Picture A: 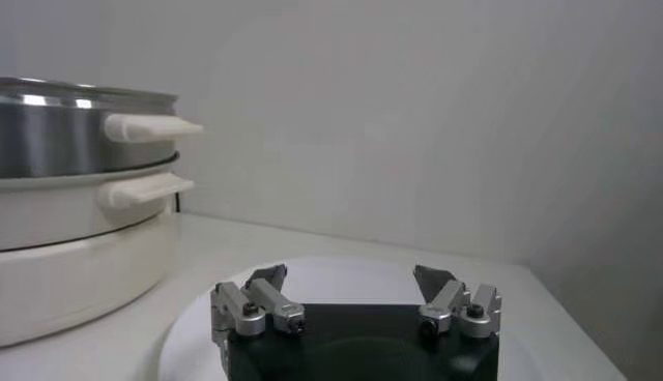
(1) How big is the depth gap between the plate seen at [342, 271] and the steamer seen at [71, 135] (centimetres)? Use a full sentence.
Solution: The depth gap between the steamer seen at [71, 135] and the farther plate seen at [342, 271] is 17.4 cm.
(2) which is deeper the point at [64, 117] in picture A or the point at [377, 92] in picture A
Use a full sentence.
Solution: In terms of distance to the camera, between the point at [64, 117] in picture A and the point at [377, 92] in picture A the larger belongs to the point at [377, 92] in picture A.
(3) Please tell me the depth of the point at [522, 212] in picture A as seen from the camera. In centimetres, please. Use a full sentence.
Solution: The distance between the lens and the point at [522, 212] in picture A is 56.0 cm.
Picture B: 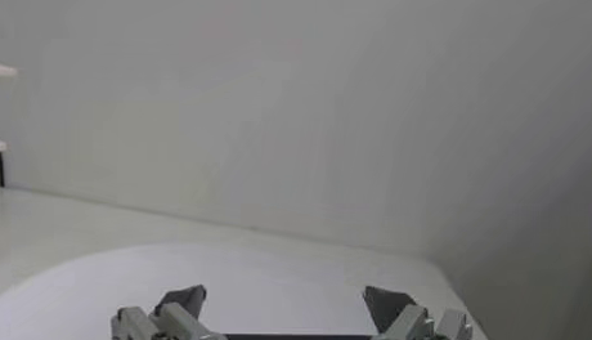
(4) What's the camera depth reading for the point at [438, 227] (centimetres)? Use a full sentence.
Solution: The distance from the camera to the point at [438, 227] is 60.4 cm.
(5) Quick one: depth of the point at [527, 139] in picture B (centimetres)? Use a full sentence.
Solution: The camera is separated from the point at [527, 139] in picture B by 57.4 cm.
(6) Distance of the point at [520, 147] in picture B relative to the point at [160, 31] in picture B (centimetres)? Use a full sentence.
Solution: Measured in 3D, the distance from the point at [160, 31] in picture B to the point at [520, 147] in picture B is 49.9 cm.
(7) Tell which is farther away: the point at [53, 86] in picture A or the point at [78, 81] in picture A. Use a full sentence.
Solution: Comparing how far the point at [53, 86] in picture A and the point at [78, 81] in picture A are from the camera, the farther is the point at [78, 81] in picture A.
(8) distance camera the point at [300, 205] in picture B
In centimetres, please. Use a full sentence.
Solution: The depth of the point at [300, 205] in picture B is 60.1 cm.
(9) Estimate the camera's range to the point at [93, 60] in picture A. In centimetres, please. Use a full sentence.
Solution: The camera is separated from the point at [93, 60] in picture A by 63.9 cm.
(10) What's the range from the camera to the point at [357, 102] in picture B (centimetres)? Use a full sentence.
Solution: The distance from the camera to the point at [357, 102] in picture B comes out to 56.8 cm.
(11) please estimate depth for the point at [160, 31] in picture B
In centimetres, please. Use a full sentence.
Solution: The point at [160, 31] in picture B is at a depth of 55.7 cm.
